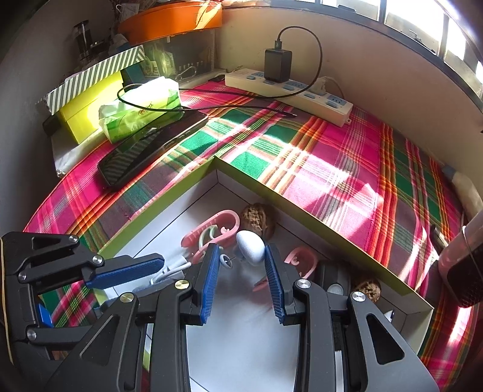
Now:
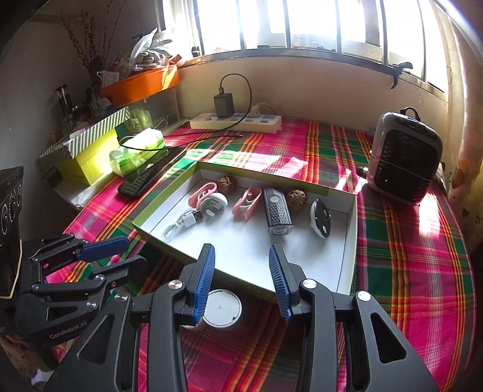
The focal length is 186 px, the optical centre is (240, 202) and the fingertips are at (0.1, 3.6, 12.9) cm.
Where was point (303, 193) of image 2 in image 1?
[378, 291]
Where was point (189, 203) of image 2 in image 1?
[184, 244]
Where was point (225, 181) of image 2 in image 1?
[257, 220]
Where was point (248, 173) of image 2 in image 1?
[297, 212]
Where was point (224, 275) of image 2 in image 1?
out of view
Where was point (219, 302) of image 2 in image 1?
out of view
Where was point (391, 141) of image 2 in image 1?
out of view
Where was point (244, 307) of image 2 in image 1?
out of view
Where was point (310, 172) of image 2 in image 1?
[384, 221]
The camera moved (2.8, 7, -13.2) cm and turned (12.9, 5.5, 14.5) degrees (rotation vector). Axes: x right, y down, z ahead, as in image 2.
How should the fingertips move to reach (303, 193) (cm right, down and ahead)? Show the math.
Match in image 1: (378, 291)
Lens distortion: too large to triangulate
Estimated depth ≈ 21.9 cm
Right of the camera ≈ 7.7 cm
Down from the camera ≈ -1.1 cm
Offset = (right, down, depth) − fingertips = (7.7, -1.1, 21.9) − (0.1, 3.6, 12.9) = (7.6, -4.7, 9.0) cm
Would the fingertips close on that exact spot? no
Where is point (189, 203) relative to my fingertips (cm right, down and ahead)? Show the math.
Match in image 1: (184, 244)
Lens distortion: small
Corrected for the turn = (184, 244) rotated by (-12.9, -5.5, -14.5) degrees = (178, 310)
Shift in y = 310 − 203 = 107 px
Pixels from centre = 310 − 202 = 108 px
Depth = (focal length × move down − pixels from centre × move ahead) ÷ shift = (186 × 7 − 108 × (-13.2)) ÷ 107 = (1302 − (-1425.6)) ÷ 107 = 2727.6 ÷ 107 = 25.5 cm
Right of the camera = (x − centre x) × depth ÷ focal length = (189 − 240) × 25.5 ÷ 186 = -7.0 cm
Down from the camera = (y − centre y) × depth ÷ focal length = (203 − 202) × 25.5 ÷ 186 = 0.1 cm
Offset = (right, down, depth) − fingertips = (-7.0, 0.1, 25.5) − (0.1, 3.6, 12.9) = (-7.1, -3.5, 12.6) cm
Would the fingertips close on that exact spot? no
